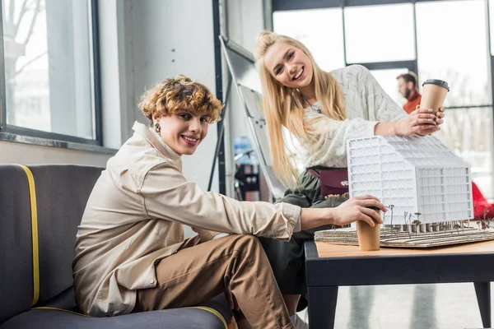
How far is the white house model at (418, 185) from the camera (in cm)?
138.6
